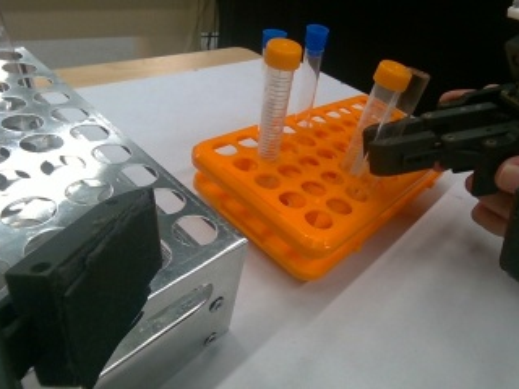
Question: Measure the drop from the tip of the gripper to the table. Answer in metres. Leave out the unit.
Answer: 0.120

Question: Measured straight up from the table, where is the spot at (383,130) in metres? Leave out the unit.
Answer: 0.097

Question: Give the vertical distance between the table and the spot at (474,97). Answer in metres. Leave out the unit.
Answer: 0.119

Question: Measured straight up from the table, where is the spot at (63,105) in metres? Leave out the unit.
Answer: 0.074

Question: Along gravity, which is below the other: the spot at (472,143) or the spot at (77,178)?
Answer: spot at (77,178)

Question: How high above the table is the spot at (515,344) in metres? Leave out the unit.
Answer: 0.000

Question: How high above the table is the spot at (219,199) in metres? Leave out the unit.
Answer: 0.021

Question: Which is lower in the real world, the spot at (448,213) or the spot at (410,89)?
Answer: spot at (448,213)

